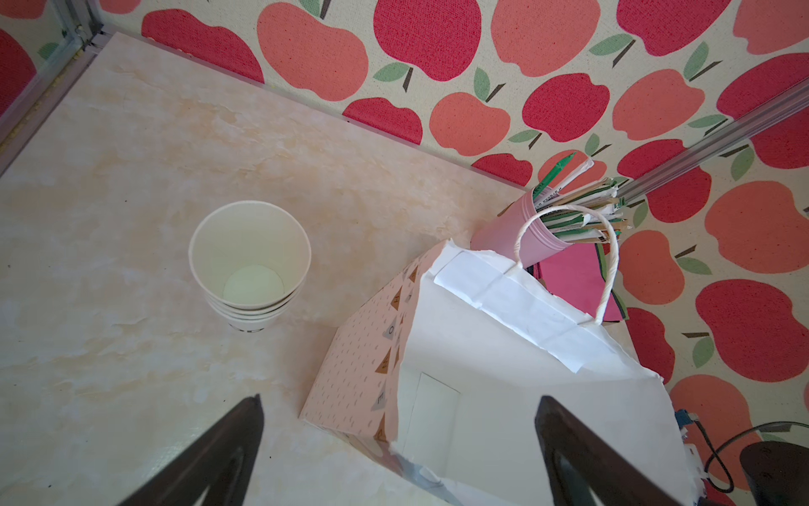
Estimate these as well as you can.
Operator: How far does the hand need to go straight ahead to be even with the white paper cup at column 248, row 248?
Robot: 0.197 m
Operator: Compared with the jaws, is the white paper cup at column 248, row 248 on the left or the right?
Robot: left
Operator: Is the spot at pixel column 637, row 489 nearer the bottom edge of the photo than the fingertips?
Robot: yes
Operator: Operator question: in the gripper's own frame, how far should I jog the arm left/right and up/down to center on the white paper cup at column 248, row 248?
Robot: 0.154 m to the left, 0.044 m down
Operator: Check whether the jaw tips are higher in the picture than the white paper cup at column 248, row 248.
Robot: no
